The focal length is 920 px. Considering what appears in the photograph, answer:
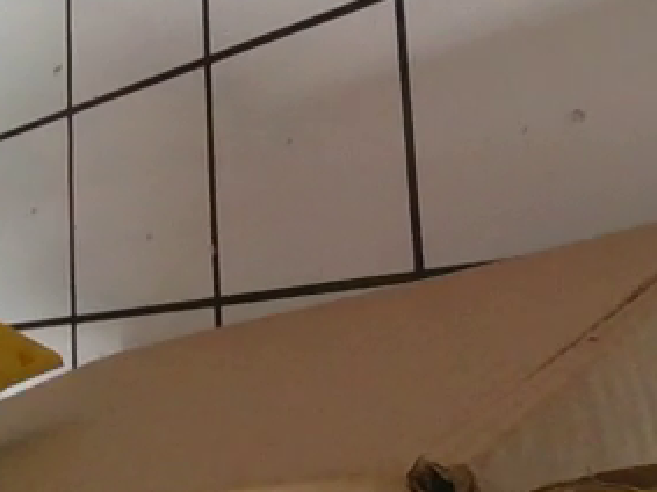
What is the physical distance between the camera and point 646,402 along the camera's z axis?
0.469 feet

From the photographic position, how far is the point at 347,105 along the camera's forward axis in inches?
13.02

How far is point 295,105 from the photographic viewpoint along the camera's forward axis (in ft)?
1.14

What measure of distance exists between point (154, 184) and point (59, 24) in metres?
0.12

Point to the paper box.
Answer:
[333,388]

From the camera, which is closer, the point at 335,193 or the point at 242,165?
the point at 335,193

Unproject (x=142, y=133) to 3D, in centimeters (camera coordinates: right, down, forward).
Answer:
(-8.2, -5.0, 40.9)

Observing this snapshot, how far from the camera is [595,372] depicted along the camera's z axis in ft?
0.43

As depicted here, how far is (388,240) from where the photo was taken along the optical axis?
315 millimetres

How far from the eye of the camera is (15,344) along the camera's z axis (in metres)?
0.25

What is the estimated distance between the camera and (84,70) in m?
0.44

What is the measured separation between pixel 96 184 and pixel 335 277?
15.4 cm

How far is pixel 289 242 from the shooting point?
34.6cm

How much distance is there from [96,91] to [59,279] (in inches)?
3.60

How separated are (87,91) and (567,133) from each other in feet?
0.83

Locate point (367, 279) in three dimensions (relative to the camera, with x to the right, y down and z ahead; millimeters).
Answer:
(14, 12, 320)
